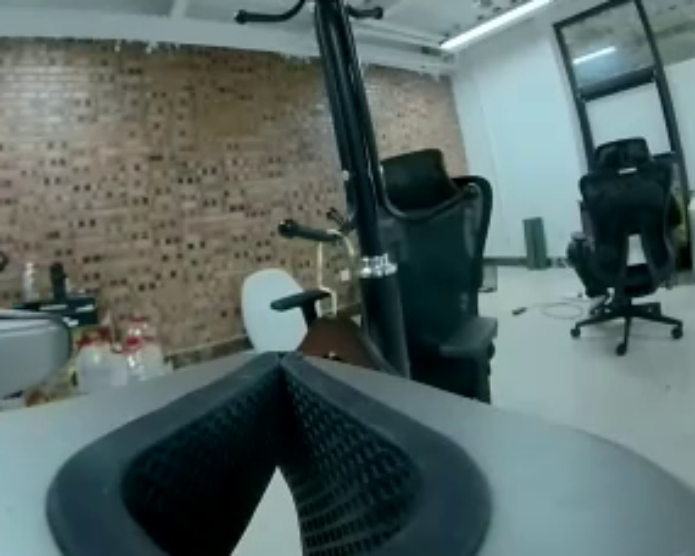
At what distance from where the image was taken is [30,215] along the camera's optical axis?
319.9 cm

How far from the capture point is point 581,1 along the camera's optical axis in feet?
17.730

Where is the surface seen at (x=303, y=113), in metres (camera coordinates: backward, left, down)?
(-5.408, 0.650, -2.584)

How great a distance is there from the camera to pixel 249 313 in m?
4.675

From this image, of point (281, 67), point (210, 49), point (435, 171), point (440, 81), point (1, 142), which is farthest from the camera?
point (440, 81)

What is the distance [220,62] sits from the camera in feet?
14.590

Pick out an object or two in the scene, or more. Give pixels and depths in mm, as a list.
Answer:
- coat stand (345, 98): 716 mm

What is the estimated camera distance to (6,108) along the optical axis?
2825 mm

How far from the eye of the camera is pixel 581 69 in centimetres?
614.1

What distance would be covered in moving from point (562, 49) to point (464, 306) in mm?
7105

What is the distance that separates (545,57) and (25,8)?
904.5cm

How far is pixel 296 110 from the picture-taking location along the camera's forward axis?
5317 millimetres

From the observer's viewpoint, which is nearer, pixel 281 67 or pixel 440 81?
pixel 281 67

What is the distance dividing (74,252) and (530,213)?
26.342 feet

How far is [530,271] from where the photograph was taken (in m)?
7.366

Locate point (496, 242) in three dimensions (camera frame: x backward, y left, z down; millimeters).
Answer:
(-8228, -3312, -668)

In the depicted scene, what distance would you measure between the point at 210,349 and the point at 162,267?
1281 millimetres

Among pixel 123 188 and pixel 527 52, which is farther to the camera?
pixel 527 52
